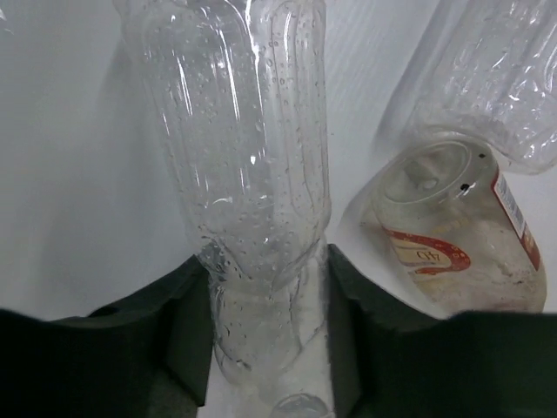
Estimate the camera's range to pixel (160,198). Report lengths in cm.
It's roughly 16.0 cm from the lens.
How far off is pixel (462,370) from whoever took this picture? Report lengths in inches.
The camera is 1.5 in from pixel (462,370).
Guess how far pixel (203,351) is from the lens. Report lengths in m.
Maybe 0.108 m.
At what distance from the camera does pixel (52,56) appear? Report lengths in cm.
13.7 cm from the camera.
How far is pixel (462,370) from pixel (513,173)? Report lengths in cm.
approx 20.7 cm
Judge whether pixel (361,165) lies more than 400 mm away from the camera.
No
